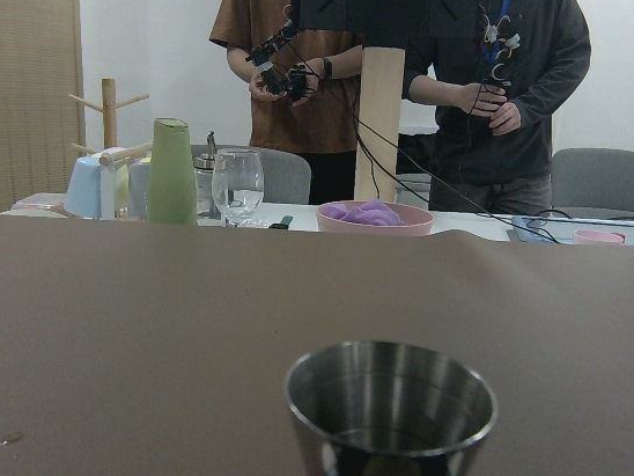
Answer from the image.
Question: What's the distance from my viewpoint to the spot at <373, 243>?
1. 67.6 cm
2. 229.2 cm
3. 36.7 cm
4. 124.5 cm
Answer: 1

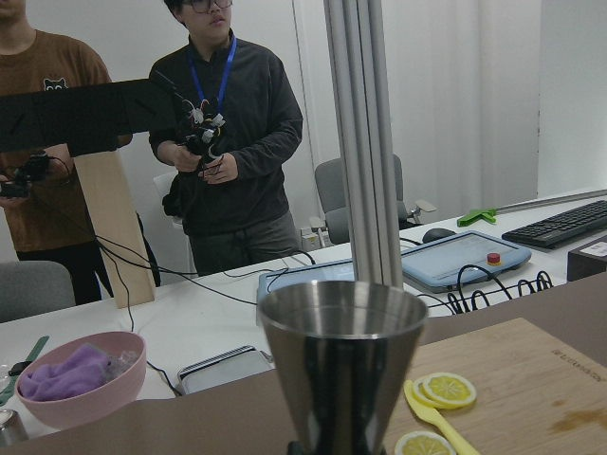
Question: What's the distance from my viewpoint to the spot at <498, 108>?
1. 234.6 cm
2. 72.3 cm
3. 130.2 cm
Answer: 1

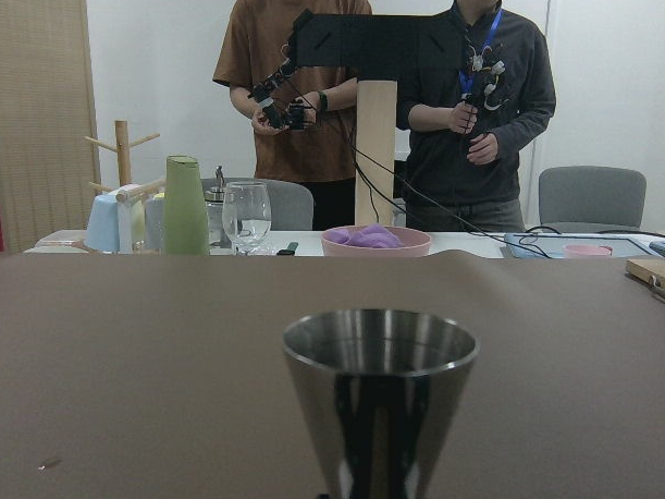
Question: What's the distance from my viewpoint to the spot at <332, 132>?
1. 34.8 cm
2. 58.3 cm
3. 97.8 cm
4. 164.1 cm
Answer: 4

